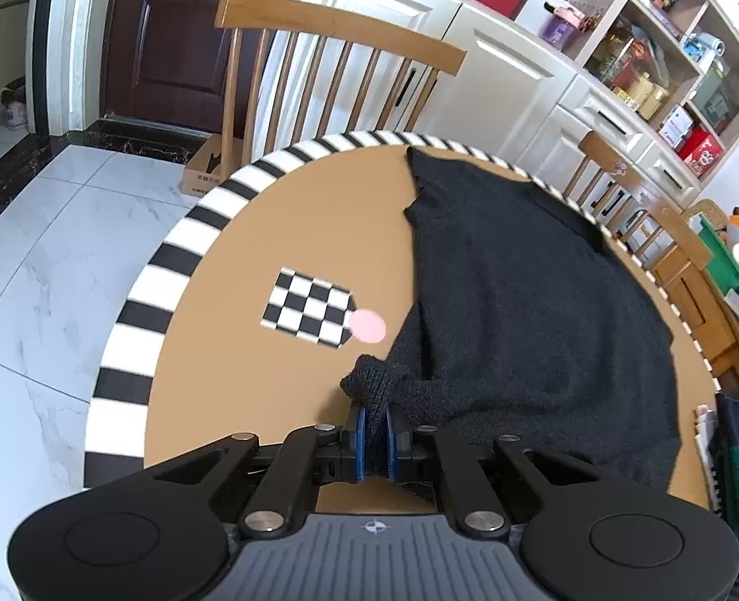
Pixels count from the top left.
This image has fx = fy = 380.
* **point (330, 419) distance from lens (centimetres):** 20.5
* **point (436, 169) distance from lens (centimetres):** 43.9
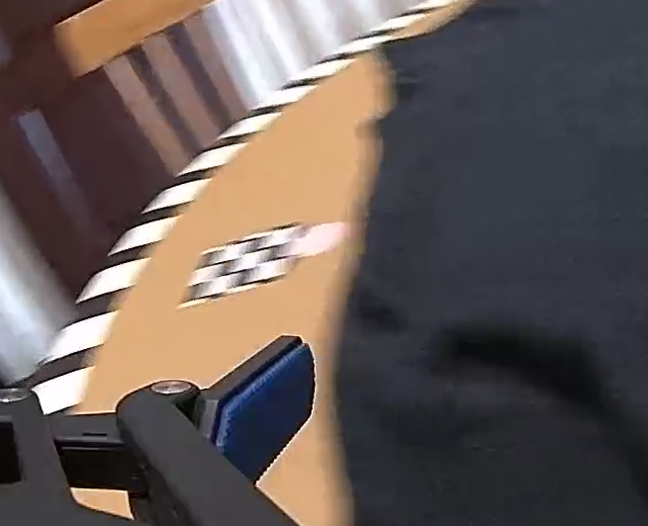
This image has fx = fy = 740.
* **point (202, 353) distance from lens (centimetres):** 35.4
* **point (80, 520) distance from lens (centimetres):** 7.3
